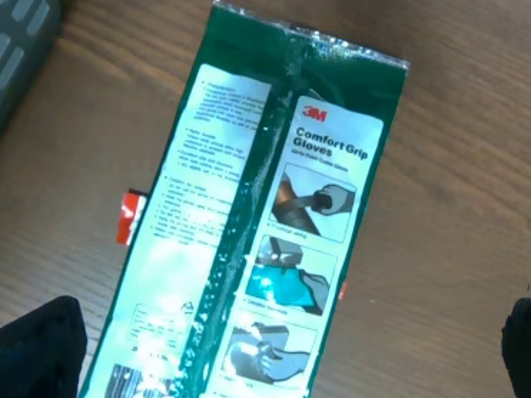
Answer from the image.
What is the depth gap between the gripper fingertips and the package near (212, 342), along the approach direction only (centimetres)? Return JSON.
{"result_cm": 13.5}

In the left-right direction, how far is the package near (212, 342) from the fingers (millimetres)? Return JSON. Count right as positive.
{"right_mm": -48}

